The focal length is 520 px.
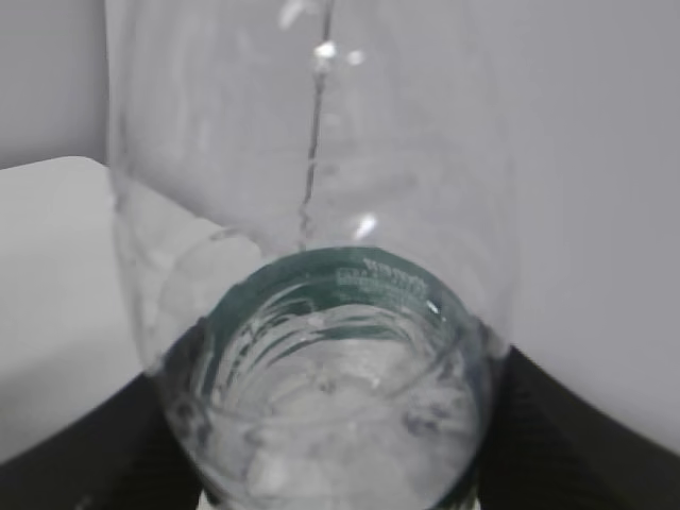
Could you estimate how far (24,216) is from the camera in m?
0.58

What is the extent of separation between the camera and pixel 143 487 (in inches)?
2.91

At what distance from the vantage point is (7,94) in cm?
70.7

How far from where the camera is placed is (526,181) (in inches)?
15.02

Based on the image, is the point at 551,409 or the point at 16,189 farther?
the point at 16,189

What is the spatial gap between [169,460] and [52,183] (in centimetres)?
68.2

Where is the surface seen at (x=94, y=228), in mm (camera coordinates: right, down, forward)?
(-271, -7, 572)

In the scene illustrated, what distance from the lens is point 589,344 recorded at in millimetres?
388

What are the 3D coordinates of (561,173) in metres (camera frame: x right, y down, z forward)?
(0.152, -0.043, 0.364)

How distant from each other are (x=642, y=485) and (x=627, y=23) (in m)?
0.33

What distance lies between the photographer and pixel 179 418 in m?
0.09

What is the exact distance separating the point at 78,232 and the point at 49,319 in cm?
15.5

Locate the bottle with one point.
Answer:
(318, 318)

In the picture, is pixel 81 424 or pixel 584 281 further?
pixel 584 281

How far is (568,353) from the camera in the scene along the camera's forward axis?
401 millimetres

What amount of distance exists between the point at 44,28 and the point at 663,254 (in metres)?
0.75

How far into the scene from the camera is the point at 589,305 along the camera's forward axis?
37.9 cm

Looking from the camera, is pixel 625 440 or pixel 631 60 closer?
pixel 625 440
